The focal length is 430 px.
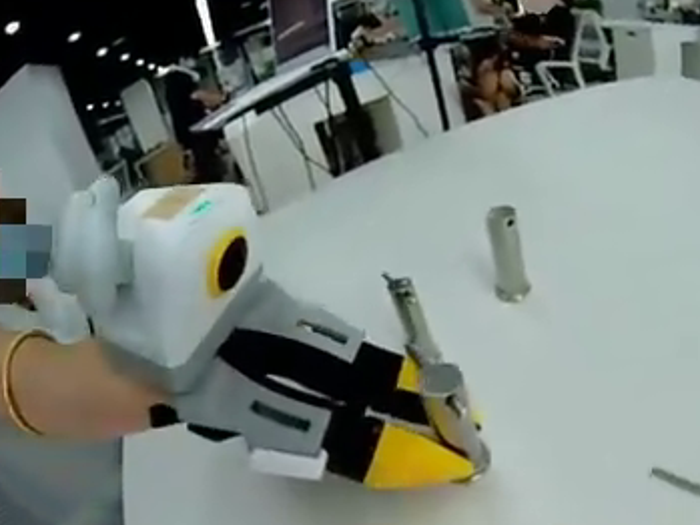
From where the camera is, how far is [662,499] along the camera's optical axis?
12.5cm

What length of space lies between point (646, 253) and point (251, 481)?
0.320 meters

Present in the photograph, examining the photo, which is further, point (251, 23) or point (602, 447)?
point (251, 23)

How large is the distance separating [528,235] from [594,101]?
0.489 meters

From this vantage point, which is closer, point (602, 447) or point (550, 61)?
point (602, 447)

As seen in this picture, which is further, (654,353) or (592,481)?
(654,353)

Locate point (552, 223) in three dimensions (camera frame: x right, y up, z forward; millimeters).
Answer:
(172, 39, 339)

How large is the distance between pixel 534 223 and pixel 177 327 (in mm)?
308

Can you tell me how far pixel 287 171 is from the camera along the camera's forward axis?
2.087m

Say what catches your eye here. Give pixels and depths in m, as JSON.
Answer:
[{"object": "loose cotter pin", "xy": [698, 491], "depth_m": 0.118}, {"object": "bare metal pin", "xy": [506, 251], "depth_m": 0.256}]

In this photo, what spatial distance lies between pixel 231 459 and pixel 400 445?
0.473 feet

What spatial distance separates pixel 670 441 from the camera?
145 mm

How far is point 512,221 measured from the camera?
0.810 ft

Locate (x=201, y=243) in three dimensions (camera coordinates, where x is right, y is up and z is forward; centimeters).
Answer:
(-5.2, 0.8, 14.3)

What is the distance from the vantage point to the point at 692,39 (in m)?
2.343

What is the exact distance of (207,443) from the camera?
0.889ft

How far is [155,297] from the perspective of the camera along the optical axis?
13.5 cm

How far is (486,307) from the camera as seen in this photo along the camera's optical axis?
278 millimetres
